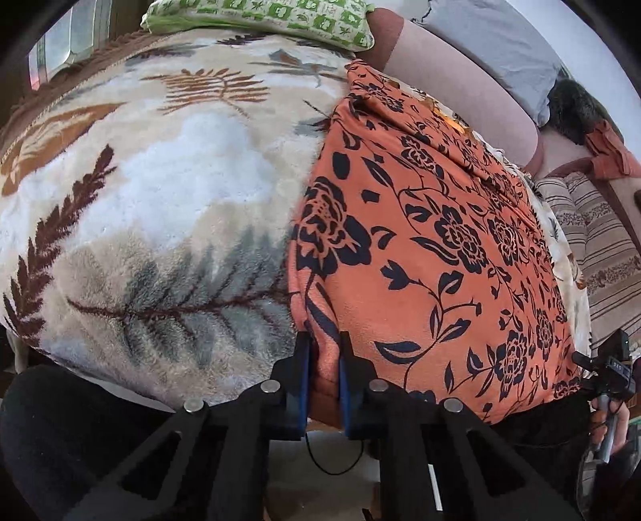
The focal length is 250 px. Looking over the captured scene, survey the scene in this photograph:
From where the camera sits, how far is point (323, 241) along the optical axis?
14.5 cm

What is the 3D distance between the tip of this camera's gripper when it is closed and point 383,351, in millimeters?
42

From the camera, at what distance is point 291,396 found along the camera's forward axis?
0.240 ft

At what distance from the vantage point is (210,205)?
0.128m

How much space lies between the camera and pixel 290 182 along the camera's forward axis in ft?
0.514

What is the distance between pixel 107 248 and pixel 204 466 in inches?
4.80

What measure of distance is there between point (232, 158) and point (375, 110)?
0.207 m

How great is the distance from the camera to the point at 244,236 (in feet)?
0.427

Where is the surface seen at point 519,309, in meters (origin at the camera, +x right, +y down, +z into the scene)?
(0.229, 0.040, 0.212)

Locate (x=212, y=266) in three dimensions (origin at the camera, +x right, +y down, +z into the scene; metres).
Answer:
(-0.056, -0.004, 0.120)

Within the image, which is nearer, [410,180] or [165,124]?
[165,124]

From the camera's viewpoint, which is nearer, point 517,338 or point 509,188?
point 517,338

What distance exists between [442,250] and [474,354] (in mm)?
92

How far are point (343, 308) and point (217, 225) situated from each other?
3.37 inches

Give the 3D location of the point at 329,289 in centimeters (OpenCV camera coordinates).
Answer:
(0.6, 0.8, 14.0)

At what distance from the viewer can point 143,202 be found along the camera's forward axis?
0.375 ft

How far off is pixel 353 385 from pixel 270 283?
0.071 m

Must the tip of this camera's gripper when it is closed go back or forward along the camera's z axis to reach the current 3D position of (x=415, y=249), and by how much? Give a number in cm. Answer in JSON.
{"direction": "forward", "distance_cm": 4.9}

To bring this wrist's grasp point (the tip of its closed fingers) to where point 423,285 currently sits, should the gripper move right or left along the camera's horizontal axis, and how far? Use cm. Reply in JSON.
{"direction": "right", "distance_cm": 7.7}

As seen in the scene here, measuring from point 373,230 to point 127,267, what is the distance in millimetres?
158

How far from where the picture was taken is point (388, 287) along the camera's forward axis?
157 millimetres

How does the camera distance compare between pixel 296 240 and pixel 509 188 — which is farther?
pixel 509 188

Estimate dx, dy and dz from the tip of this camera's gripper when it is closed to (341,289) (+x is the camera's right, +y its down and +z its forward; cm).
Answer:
(1.3, -2.6, 1.3)

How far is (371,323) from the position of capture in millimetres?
144

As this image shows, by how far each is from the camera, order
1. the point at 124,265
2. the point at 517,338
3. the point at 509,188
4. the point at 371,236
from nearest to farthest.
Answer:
the point at 124,265 < the point at 371,236 < the point at 517,338 < the point at 509,188

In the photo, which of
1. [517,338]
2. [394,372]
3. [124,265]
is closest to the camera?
[124,265]

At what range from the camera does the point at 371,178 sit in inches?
7.55
